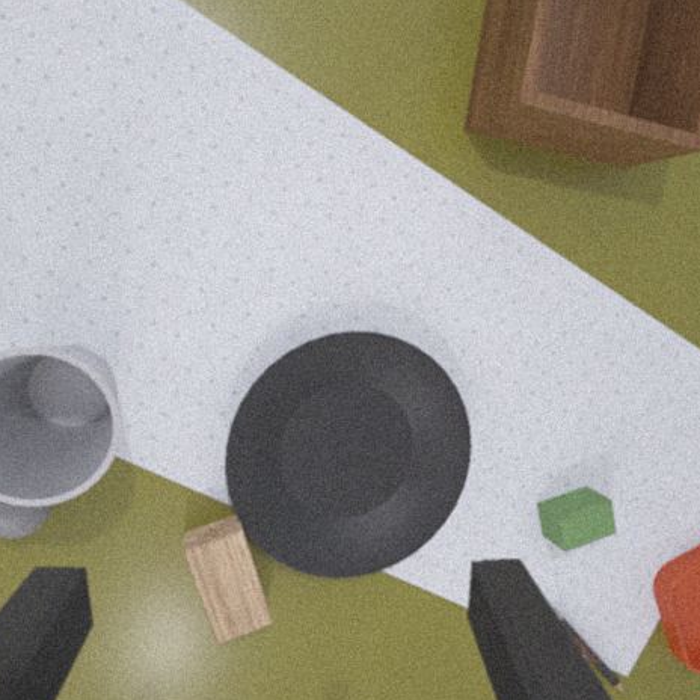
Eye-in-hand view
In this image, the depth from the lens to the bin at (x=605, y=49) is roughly forty-one centimetres.
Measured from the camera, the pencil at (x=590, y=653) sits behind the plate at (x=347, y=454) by seven centimetres.
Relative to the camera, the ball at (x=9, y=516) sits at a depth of thirty-two centimetres.
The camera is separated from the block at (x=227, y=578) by thirty-seven centimetres.
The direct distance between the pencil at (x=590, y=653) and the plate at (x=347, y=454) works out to twenty-six centimetres.
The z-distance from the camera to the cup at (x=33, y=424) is thirty-four centimetres.
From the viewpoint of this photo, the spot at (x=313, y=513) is forty centimetres away.
